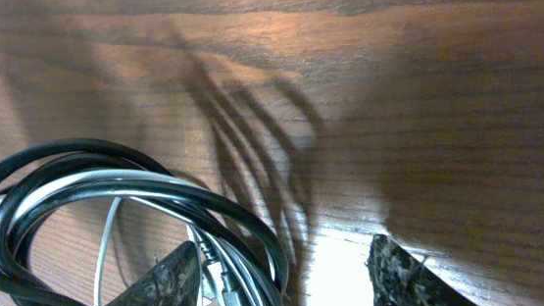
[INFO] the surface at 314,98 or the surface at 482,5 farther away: The surface at 314,98.
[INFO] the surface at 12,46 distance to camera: 8.1 in.
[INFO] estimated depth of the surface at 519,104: 3.3 in.
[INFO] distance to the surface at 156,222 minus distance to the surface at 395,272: 3.3 in.
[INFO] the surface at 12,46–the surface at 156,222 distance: 6.1 in.
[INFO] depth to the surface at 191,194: 3.8 in.
